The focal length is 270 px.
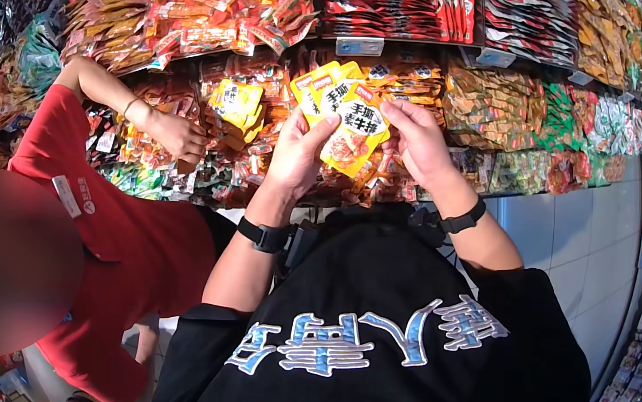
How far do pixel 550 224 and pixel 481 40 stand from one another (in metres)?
2.188

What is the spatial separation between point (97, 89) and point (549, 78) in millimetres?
1111

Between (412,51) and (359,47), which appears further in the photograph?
(412,51)

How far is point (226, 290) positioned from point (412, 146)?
31.1cm

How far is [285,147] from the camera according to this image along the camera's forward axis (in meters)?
0.330

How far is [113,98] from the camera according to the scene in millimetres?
371

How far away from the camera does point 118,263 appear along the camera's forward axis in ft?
1.239

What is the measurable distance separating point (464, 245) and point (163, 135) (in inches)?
21.25

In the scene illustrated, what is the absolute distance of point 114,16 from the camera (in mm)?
313

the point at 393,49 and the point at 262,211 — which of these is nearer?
the point at 262,211

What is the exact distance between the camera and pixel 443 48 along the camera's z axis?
20.88 inches

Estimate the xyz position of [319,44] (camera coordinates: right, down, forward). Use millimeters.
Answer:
(-1, -344, 536)

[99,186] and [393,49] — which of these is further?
[393,49]

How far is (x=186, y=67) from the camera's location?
1.748 ft

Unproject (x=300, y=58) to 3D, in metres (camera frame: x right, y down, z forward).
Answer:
(-0.042, -0.304, 0.530)

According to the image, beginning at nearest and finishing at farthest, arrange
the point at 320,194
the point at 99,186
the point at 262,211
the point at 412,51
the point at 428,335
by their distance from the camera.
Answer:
the point at 428,335
the point at 262,211
the point at 99,186
the point at 412,51
the point at 320,194

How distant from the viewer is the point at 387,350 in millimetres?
209

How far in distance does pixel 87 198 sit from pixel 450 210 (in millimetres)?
578

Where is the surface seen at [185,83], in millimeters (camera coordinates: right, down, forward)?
(-333, -285, 568)

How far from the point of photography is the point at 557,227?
5.026 feet

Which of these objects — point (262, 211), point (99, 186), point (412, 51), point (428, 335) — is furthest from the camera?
point (412, 51)

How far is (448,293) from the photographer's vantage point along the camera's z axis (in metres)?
0.268

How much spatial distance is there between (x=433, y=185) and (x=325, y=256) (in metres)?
0.176
